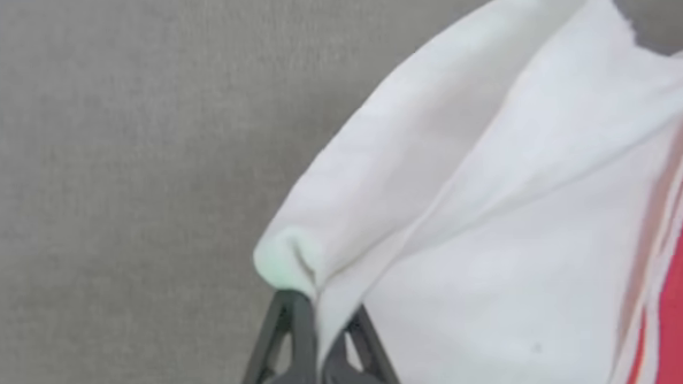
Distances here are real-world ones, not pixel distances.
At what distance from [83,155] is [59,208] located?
3.2cm

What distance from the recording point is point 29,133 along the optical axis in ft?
1.021

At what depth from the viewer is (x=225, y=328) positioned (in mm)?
266

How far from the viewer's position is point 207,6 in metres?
0.336

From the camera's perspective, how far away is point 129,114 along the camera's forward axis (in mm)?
311

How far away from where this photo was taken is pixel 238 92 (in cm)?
31.2

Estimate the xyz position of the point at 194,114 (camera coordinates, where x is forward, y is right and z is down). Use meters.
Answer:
(0.308, -0.080, -0.042)

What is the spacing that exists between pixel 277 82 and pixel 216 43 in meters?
0.046

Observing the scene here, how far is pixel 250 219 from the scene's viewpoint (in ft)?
0.931

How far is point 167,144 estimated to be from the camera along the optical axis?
30.2 cm

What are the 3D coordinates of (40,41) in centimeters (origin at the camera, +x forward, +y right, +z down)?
(33.4, -18.1, -9.0)

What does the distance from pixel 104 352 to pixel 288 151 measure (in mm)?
134

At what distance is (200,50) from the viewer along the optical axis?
0.324 m

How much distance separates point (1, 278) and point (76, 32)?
151 millimetres
